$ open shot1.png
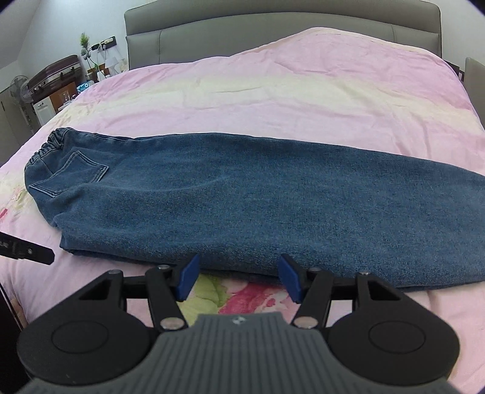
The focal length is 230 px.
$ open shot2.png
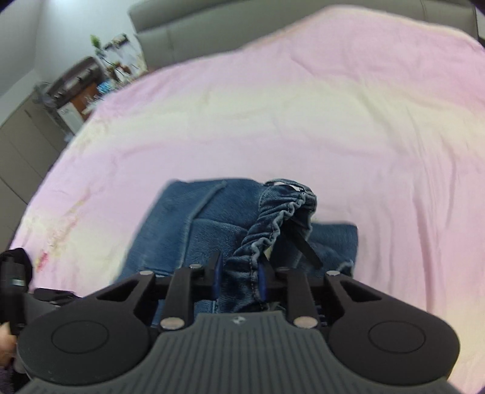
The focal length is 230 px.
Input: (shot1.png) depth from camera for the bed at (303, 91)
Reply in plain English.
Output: Somewhere near 46.9 cm.
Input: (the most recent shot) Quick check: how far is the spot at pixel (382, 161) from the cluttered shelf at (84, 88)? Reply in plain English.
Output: That's roughly 212.7 cm.
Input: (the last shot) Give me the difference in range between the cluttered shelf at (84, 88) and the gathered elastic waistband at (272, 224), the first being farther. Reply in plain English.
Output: Something like 126.0 cm.
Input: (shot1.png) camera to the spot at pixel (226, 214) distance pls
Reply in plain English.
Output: It's about 23.9 cm away.
